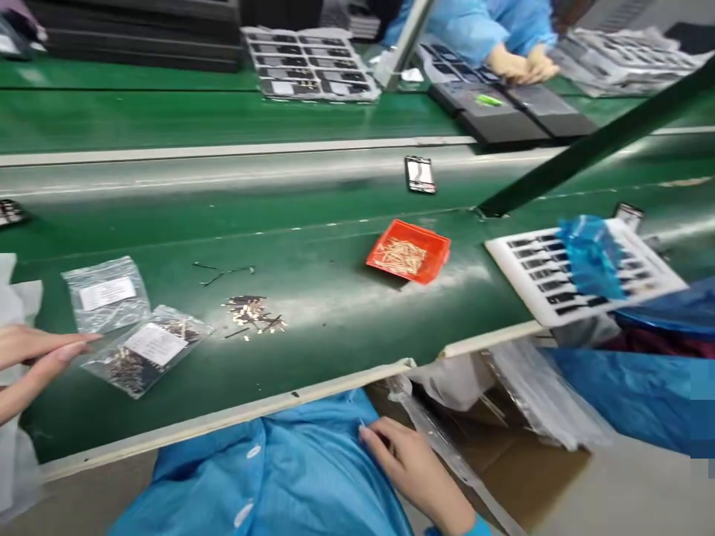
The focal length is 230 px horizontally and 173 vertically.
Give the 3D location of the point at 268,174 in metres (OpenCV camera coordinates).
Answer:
(-0.215, -0.303, 0.536)

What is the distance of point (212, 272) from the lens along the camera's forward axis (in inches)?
14.79

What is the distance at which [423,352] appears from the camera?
1.489 feet

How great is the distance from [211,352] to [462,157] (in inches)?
36.19

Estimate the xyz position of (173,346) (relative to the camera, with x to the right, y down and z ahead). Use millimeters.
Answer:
(-274, 159, 303)

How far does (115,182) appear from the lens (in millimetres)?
410

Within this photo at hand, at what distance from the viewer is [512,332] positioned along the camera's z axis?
1.748 ft

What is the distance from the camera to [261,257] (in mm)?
416

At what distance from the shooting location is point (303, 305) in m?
0.410

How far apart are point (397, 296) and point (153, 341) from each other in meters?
0.425

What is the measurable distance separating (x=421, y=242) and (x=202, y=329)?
1.531 feet

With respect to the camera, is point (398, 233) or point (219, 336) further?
point (398, 233)

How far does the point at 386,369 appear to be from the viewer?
0.414 m

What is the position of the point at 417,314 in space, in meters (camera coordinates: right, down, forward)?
(0.112, 0.118, 0.479)

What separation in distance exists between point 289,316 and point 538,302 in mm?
513

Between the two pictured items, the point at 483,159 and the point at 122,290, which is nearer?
the point at 122,290

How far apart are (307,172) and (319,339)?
52.1 cm

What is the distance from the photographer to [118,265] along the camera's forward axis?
32.3 centimetres

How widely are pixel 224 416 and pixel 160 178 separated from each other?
62.9 centimetres

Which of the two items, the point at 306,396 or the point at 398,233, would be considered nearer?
the point at 306,396

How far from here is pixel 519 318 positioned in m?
0.570

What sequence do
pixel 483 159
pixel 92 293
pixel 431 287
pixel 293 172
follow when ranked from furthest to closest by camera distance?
pixel 483 159
pixel 293 172
pixel 431 287
pixel 92 293

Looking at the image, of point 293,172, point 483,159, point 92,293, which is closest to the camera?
point 92,293
